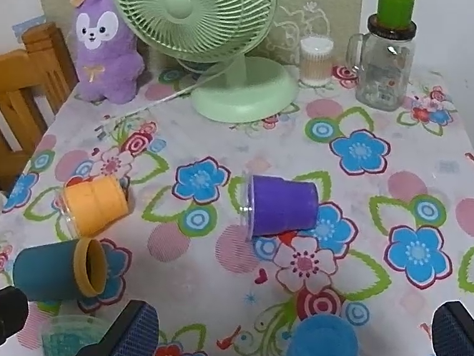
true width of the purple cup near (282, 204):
8 cm
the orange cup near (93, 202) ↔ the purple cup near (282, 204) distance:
22 cm
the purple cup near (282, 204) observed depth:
40 cm
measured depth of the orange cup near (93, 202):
41 cm
